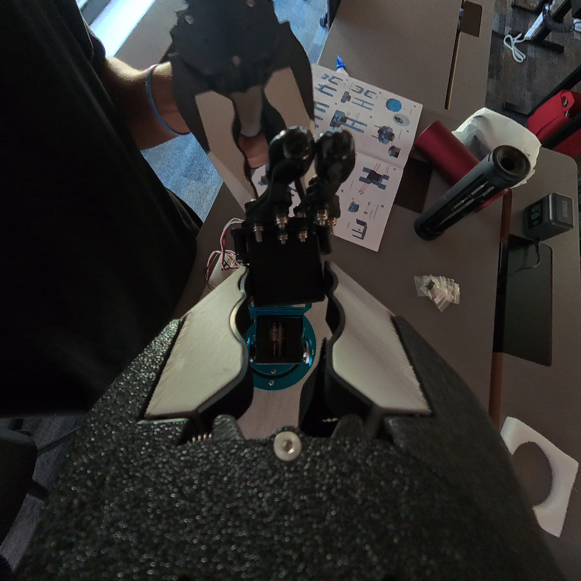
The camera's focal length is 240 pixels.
<question>Depth estimate for the instruction sheet at pixel x=371, y=151, please. Measure in centimeters. Roughly is fine.</question>
<answer>roughly 53 cm</answer>
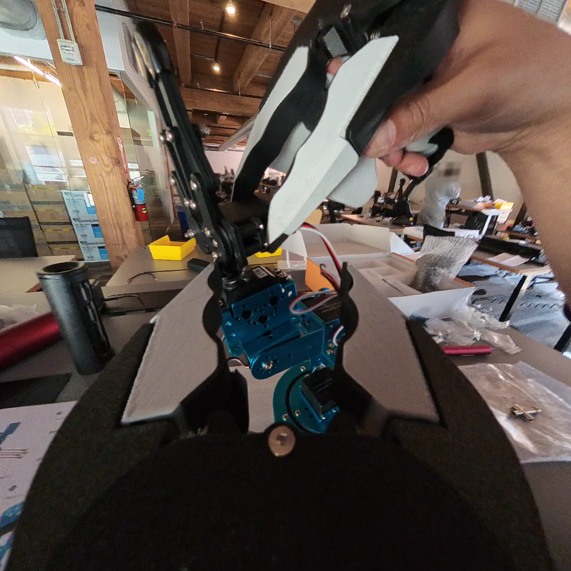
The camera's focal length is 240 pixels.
<question>Depth estimate for the round blue base disc at pixel x=290, y=398, please. Measure in centimeters. Roughly is fine.</question>
<answer>roughly 29 cm</answer>
